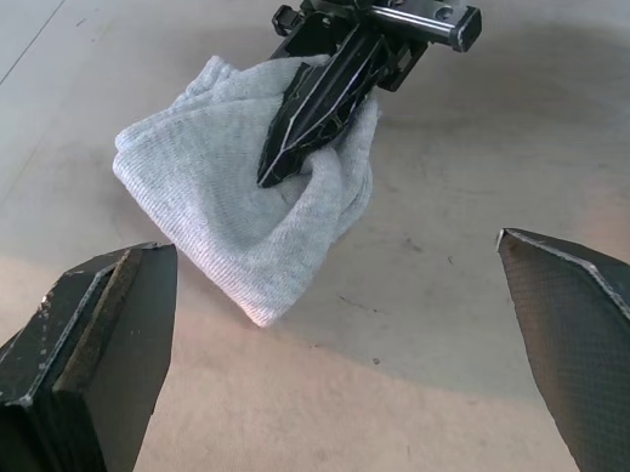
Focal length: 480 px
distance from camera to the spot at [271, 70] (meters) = 0.194
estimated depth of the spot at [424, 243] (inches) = 7.9
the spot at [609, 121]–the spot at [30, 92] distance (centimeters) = 29.8
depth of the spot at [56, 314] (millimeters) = 65
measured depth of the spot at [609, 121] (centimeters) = 25.9
